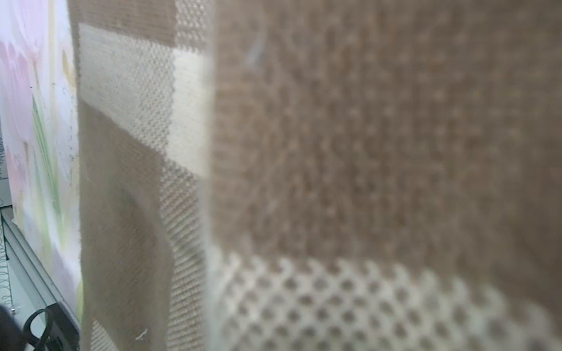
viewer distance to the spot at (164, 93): 109 millimeters
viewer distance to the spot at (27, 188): 405 millimeters
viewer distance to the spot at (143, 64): 115 millimeters
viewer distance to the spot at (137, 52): 117 millimeters
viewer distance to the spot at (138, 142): 126 millimeters
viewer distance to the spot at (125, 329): 172 millimeters
